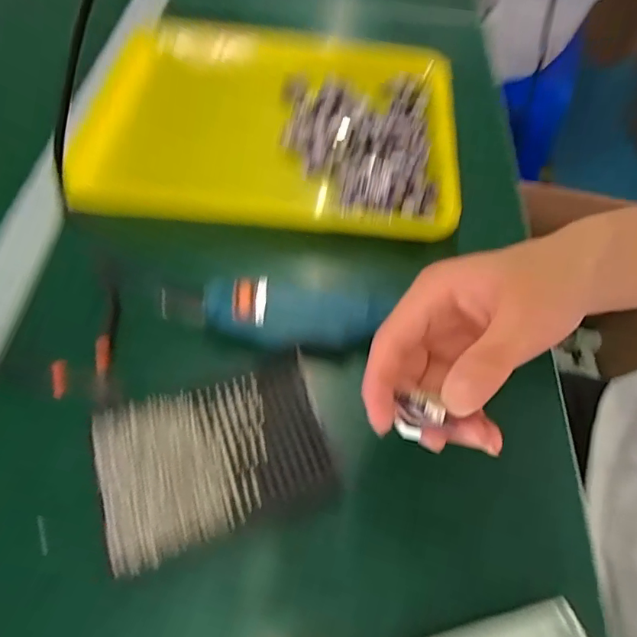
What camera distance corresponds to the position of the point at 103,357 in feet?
1.10

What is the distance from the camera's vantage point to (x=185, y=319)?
344 mm

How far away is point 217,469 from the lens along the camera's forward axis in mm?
293

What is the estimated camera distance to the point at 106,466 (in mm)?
284

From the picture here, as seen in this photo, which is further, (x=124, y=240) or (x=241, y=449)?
(x=124, y=240)

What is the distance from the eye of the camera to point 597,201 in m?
0.83

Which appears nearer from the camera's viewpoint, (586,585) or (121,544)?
(121,544)

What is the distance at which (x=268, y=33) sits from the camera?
502 mm

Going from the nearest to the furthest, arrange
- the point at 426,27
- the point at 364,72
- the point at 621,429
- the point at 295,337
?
the point at 295,337
the point at 621,429
the point at 364,72
the point at 426,27

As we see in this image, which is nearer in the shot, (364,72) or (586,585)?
(586,585)

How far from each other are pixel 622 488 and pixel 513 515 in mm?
96

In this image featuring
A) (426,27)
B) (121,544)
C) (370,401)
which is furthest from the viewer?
(426,27)

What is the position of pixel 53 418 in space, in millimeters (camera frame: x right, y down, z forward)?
(-189, 71, 354)

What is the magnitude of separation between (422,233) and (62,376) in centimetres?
28.1

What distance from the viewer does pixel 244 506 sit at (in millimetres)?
286

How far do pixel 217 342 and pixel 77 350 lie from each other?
0.352 ft

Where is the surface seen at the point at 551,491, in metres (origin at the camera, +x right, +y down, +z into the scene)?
(0.189, 0.140, 0.392)

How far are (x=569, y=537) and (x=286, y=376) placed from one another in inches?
10.09

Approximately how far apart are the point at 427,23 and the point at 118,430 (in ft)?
1.92

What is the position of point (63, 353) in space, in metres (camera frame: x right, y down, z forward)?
(-0.186, 0.025, 0.359)

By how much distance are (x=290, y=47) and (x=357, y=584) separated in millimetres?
513

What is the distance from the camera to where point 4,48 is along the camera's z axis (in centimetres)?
82.7

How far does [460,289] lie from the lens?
24.3cm
